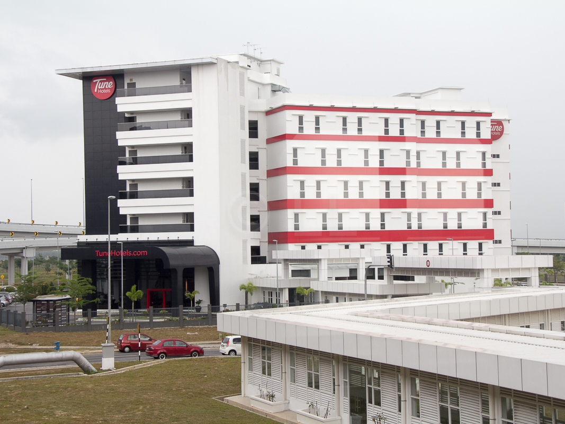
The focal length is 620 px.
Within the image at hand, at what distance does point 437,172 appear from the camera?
7646 centimetres

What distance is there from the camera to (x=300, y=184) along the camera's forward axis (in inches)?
2816

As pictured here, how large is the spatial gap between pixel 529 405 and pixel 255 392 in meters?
13.1

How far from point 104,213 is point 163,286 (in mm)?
10453

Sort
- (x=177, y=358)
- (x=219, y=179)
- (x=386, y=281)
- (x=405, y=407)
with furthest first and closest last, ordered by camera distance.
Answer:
(x=219, y=179) > (x=386, y=281) > (x=177, y=358) > (x=405, y=407)

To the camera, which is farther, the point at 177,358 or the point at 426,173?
the point at 426,173

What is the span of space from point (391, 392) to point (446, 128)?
61.5m

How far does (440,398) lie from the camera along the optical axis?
18521 mm

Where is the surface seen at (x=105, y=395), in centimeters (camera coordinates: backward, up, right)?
(-2521, -740, -715)

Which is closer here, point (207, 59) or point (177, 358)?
point (177, 358)

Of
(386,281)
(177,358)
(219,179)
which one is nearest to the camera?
(177,358)

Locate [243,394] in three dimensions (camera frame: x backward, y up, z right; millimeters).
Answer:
(-26999, -7925, -1678)

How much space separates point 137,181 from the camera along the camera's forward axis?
69766 millimetres

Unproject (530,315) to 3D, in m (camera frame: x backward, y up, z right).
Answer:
(-32.42, -5.41, 13.03)

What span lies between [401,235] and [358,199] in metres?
7.05

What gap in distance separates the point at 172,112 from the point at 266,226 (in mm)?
17338

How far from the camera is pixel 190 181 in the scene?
69.3 m

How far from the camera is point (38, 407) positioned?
2209 cm

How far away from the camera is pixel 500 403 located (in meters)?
16.8

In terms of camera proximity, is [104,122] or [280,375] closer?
[280,375]

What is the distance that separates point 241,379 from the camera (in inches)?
1075

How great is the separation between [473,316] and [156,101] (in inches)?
1903

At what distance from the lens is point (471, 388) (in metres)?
17.5
